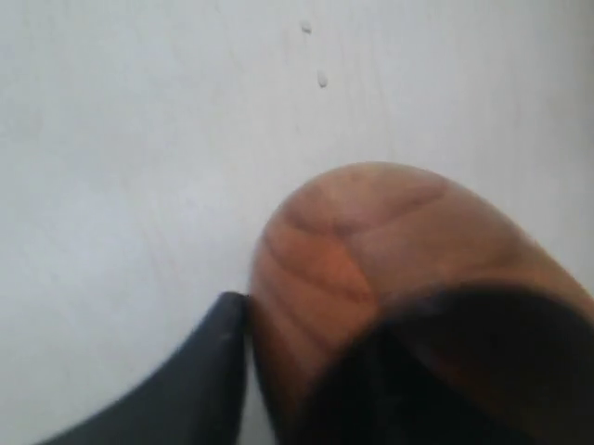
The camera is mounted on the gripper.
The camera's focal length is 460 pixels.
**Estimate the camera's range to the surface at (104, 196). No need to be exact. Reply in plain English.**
In this image, the depth of the surface at (104, 196) is roughly 14 centimetres.

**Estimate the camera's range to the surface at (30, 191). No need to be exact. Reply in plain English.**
In this image, the depth of the surface at (30, 191) is roughly 13 centimetres.

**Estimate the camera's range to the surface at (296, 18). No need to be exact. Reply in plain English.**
In this image, the depth of the surface at (296, 18) is roughly 13 centimetres.

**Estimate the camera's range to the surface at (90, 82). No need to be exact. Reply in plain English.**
In this image, the depth of the surface at (90, 82) is roughly 13 centimetres.

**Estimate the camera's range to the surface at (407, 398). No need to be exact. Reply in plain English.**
In this image, the depth of the surface at (407, 398) is roughly 7 centimetres.

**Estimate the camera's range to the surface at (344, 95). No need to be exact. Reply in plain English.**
In this image, the depth of the surface at (344, 95) is roughly 14 centimetres.

